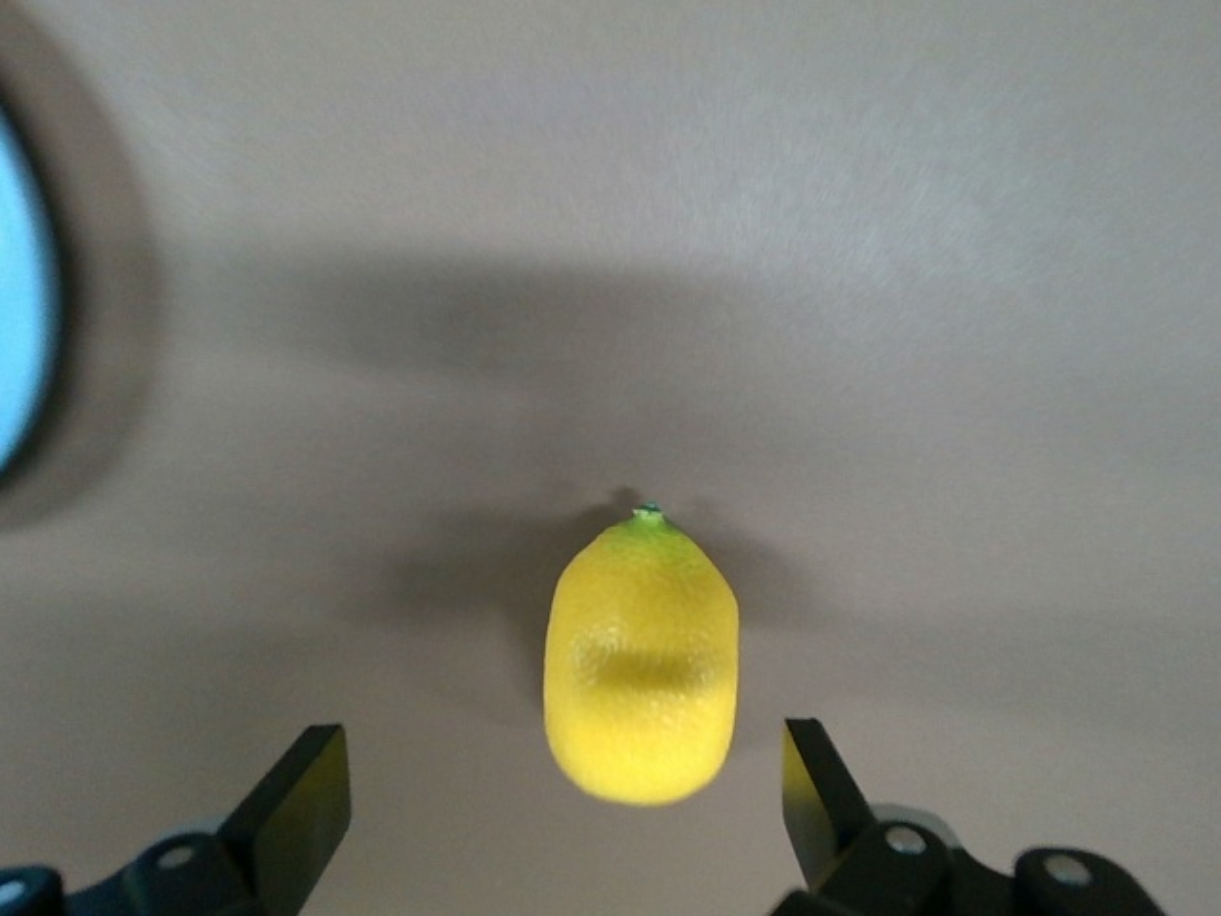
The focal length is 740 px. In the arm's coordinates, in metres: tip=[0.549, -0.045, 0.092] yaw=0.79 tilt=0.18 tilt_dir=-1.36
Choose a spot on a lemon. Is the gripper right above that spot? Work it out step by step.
Lemon: pixel (641, 630)
Going straight down, the gripper lands at: (587, 643)
Gap right in the image ≈ 0.015 m
Gap up in the image ≈ 0.005 m
Image right, in the arm's axes = (cos(yaw), sin(yaw)) = (cos(0.79), sin(0.79)) = (0.704, 0.710)
Image up, in the arm's axes = (-sin(yaw), cos(yaw)) = (-0.710, 0.704)
Move = gap right × image right + gap up × image up = 0.015 × (0.704, 0.710) + 0.005 × (-0.710, 0.704) = (0.007, 0.014) m
New position = tip + move = (0.549, -0.045) + (0.007, 0.014) = (0.556, -0.031) m
Length of the move = √(0.007² + 0.014²) = 0.016 m
Lined up (within 0.02 m)? 0.016 < 0.02, so yes
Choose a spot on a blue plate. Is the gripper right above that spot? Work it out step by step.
Blue plate: pixel (31, 315)
Going straight down, the gripper lands at: (587, 643)
Gap right in the image ≈ -0.173 m
Gap up in the image ≈ 0.086 m
Image right, in the arm's axes = (cos(yaw), sin(yaw)) = (cos(0.79), sin(0.79)) = (0.704, 0.710)
Image up, in the arm's axes = (-sin(yaw), cos(yaw)) = (-0.710, 0.704)
Move = gap right × image right + gap up × image up = -0.173 × (0.704, 0.710) + 0.086 × (-0.710, 0.704) = (-0.183, -0.062) m
New position = tip + move = (0.549, -0.045) + (-0.183, -0.062) = (0.366, -0.107) m
Length of the move = √((-0.183)² + (-0.062)²) = 0.193 m
Lined up (within 0.02 m)? 0.193 ≥ 0.02, so no
